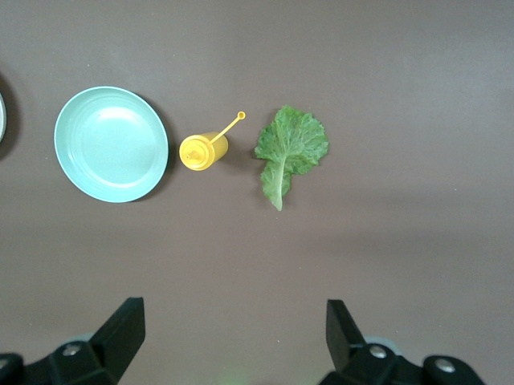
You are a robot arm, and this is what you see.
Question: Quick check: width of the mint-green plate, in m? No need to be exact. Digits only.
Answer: 0.20

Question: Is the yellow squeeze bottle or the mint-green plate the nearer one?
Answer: yellow squeeze bottle

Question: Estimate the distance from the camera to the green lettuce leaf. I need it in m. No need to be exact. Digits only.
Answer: 0.53

